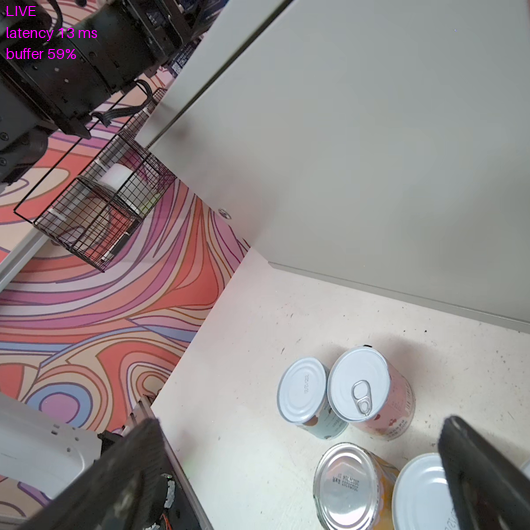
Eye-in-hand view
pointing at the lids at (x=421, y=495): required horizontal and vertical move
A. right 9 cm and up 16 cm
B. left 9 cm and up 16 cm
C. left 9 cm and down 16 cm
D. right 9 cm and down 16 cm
D. right 9 cm and down 16 cm
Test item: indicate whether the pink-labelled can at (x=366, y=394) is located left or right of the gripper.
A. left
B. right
B. right
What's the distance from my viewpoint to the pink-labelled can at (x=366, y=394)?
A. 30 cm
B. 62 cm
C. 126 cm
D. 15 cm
A. 30 cm
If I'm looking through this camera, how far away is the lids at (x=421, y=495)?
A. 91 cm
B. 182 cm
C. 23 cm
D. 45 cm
C. 23 cm
